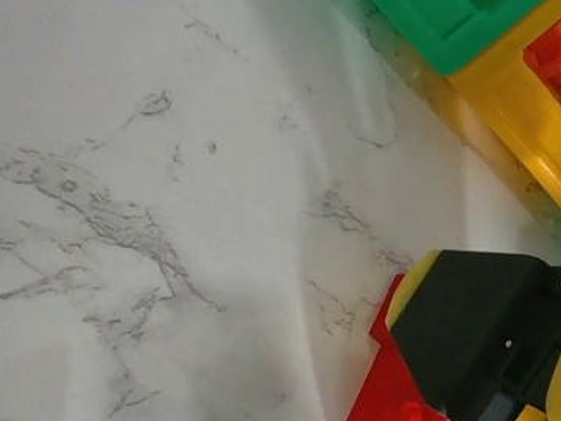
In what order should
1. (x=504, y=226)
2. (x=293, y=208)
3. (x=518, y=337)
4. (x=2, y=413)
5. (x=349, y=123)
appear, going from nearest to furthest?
1. (x=2, y=413)
2. (x=518, y=337)
3. (x=293, y=208)
4. (x=349, y=123)
5. (x=504, y=226)

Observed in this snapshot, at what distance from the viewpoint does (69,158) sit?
19.7 cm

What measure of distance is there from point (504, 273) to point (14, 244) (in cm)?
15.6

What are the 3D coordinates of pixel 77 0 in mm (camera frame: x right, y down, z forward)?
(-71, -73, 204)

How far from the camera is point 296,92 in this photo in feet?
0.840

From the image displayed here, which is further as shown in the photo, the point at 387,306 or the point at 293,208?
the point at 387,306

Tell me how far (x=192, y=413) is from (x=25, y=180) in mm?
98

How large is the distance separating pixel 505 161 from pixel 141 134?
0.207m

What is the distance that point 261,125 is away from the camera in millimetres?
243

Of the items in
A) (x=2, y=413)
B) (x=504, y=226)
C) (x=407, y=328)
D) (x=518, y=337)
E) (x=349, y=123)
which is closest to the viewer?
(x=2, y=413)

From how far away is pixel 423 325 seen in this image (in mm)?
218

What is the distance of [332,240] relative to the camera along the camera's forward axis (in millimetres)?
258

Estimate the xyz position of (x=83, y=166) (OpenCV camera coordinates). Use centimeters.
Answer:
(-6.6, -1.5, 20.0)

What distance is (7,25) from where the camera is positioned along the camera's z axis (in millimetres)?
189

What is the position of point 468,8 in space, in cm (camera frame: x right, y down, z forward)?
(7.8, -8.4, 25.5)

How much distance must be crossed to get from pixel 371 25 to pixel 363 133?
0.175 feet

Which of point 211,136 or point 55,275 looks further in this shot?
point 211,136

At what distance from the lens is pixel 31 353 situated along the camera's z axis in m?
0.184

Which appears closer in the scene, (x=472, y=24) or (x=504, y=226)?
(x=472, y=24)

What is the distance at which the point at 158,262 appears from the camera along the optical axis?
0.212m

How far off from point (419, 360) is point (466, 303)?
2.5 centimetres

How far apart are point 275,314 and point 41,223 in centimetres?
9.5

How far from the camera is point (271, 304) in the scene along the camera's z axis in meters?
0.237
